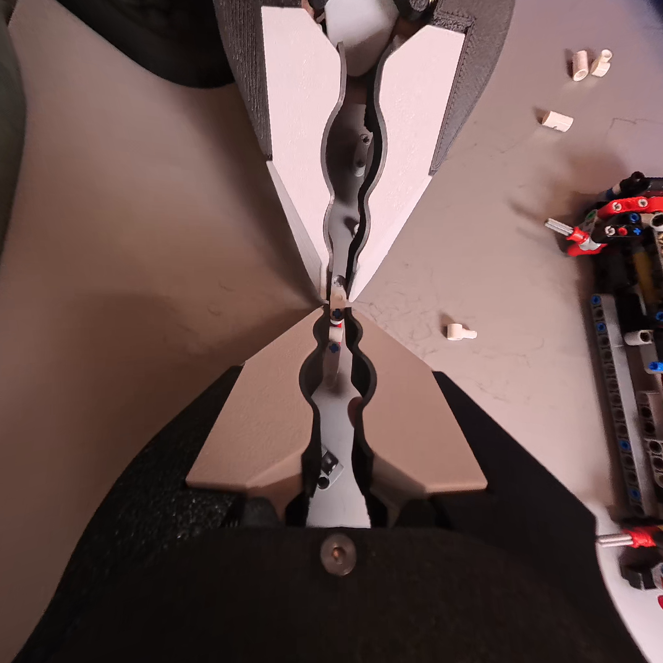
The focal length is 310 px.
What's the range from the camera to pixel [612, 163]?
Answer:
roughly 20.1 centimeters
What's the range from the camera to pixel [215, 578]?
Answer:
roughly 4.6 centimeters
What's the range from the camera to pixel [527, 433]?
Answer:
roughly 16.4 centimeters
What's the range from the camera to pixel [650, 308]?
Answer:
roughly 16.9 centimeters
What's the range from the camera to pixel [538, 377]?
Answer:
roughly 17.1 centimeters
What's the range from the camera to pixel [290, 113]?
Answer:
roughly 10.8 centimeters
